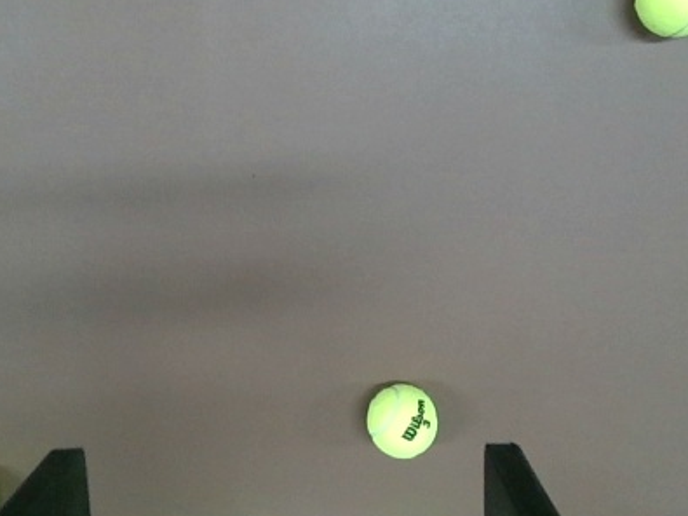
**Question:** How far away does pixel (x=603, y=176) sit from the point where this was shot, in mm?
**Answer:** 636mm

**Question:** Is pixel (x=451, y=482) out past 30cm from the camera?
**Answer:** yep

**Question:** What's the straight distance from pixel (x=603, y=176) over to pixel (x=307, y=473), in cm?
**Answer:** 42.5cm

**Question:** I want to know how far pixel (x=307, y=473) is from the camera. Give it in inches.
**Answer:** 28.6in

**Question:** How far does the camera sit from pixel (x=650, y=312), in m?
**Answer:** 0.673m

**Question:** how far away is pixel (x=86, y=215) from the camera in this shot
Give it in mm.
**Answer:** 649mm

